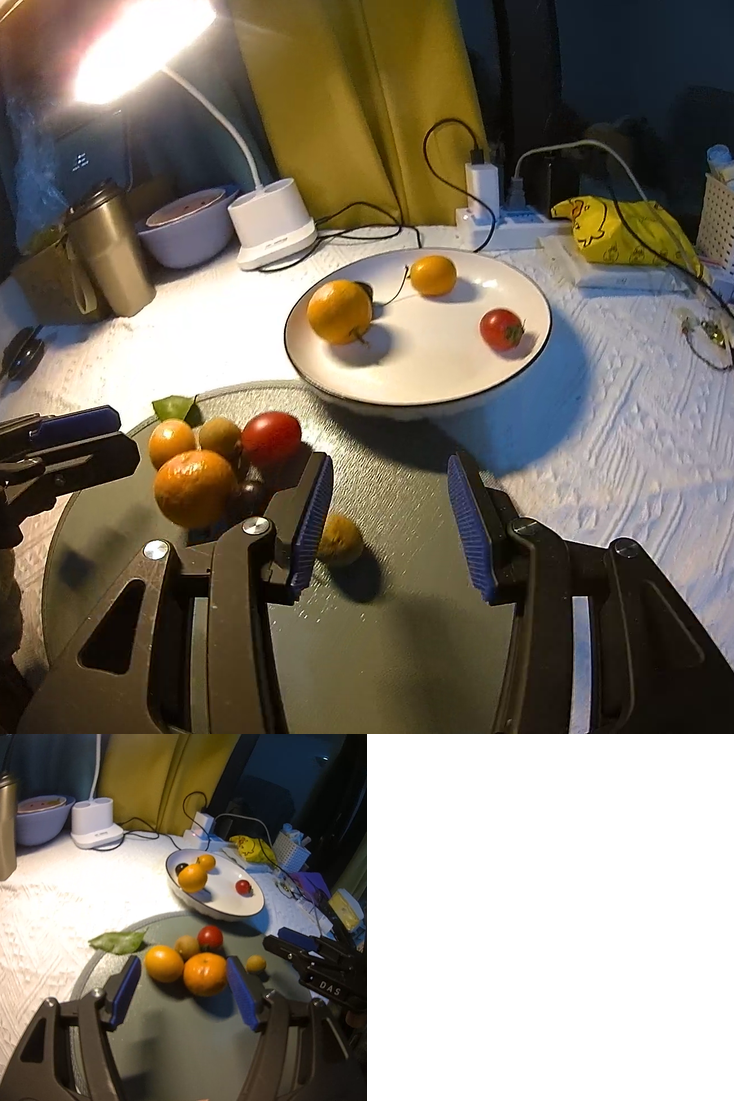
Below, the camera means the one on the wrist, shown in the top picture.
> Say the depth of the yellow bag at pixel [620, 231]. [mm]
214 mm
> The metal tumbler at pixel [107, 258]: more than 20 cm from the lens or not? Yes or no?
yes
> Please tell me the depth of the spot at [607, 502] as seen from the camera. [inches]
5.1 in
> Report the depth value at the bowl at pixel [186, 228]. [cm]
35.8 cm
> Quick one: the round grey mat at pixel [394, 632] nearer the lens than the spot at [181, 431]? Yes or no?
yes
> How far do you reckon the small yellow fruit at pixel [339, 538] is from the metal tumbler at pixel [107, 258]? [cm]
38.8 cm
